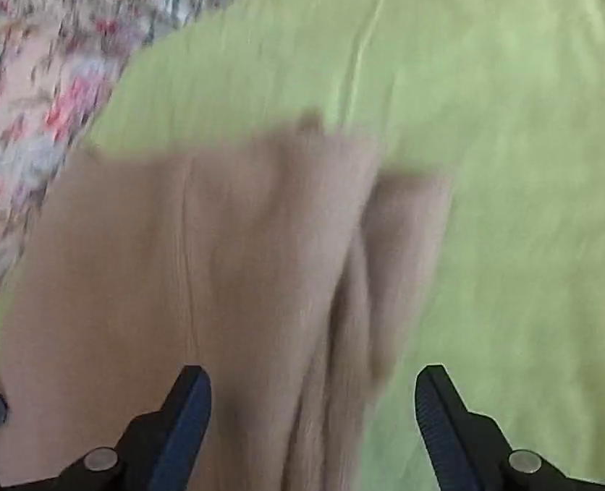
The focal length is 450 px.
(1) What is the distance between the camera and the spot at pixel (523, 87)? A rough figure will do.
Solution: 186 millimetres
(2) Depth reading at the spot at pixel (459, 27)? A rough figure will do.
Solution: 218 millimetres
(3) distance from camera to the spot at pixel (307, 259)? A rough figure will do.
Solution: 144 millimetres
